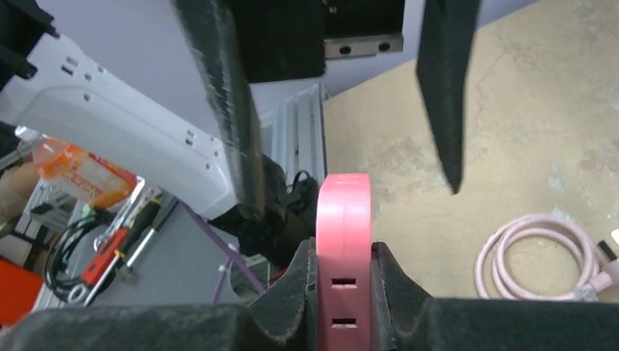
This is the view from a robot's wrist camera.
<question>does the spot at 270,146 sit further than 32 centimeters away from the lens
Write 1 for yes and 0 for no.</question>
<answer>1</answer>
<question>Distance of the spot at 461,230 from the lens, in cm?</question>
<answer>42.8 centimeters</answer>
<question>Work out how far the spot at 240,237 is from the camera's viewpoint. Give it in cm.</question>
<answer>44.3 centimeters</answer>
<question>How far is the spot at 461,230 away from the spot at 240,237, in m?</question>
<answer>0.231 meters</answer>
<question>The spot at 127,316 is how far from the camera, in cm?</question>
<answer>3.6 centimeters</answer>
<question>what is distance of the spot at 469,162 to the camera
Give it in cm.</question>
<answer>46.7 centimeters</answer>
